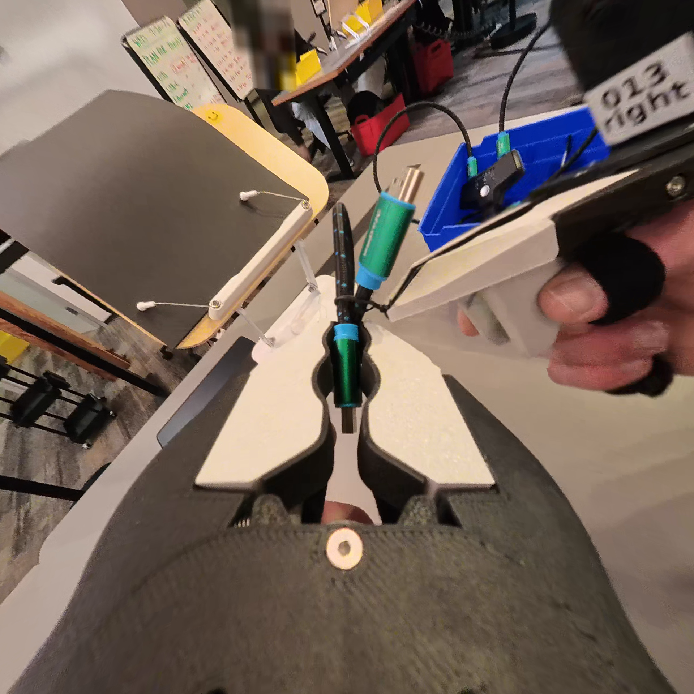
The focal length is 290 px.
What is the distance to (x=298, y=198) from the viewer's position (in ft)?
1.41

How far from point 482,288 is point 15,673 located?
76.3 centimetres

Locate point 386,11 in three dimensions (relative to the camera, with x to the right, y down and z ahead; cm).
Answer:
(29.7, -251.7, 218.6)

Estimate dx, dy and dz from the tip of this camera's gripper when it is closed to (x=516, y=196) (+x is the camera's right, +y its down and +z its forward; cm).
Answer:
(27.6, -23.5, 33.2)

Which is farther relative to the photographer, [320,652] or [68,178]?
[68,178]

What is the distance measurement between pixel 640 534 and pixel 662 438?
0.267 ft

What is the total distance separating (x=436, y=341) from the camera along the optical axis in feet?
1.32

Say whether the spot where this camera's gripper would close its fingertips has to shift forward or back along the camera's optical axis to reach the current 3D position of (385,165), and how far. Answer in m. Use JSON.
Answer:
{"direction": "forward", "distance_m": 0.647}

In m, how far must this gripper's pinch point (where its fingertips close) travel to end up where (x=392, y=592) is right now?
0.11

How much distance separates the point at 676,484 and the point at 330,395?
0.35 m

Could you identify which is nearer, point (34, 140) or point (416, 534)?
point (416, 534)

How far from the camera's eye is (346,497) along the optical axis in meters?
0.34

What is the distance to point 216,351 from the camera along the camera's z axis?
0.65 m

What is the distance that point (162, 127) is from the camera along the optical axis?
1.405ft

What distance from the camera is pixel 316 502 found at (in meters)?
0.34

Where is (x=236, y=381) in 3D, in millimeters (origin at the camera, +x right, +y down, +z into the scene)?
(-35, 11, 91)

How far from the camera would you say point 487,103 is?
7.335 feet

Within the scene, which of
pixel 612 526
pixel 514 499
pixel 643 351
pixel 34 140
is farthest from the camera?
pixel 34 140

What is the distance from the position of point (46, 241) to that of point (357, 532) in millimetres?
514

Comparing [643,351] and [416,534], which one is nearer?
[416,534]

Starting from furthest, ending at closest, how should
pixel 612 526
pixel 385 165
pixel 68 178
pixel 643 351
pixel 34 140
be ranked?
1. pixel 385 165
2. pixel 34 140
3. pixel 68 178
4. pixel 612 526
5. pixel 643 351

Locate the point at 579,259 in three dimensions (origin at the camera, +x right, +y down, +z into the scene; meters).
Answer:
(0.092, -0.035, 0.115)

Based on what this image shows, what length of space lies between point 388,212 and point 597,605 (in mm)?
103

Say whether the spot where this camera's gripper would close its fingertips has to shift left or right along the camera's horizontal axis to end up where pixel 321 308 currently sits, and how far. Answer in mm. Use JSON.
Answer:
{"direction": "left", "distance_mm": 49}

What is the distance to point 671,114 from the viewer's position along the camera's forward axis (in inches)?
5.23

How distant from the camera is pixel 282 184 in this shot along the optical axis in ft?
1.42
